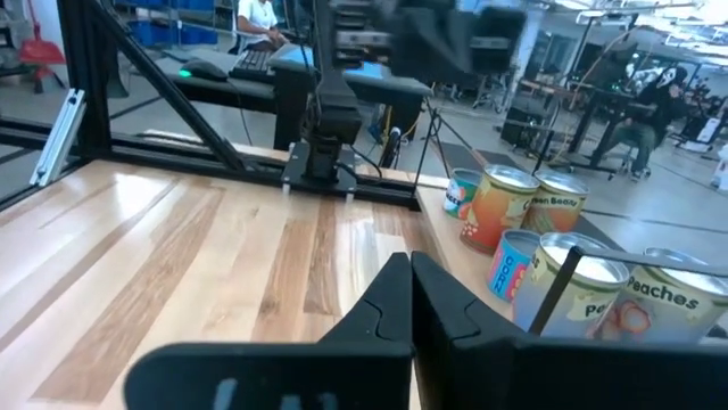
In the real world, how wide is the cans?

To fit around the cans, the fingers should spread 0.060 m.

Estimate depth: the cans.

In this image, the depth of the cans is roughly 0.439 m.

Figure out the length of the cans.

Taking its longest dimension, the cans measures about 0.111 m.

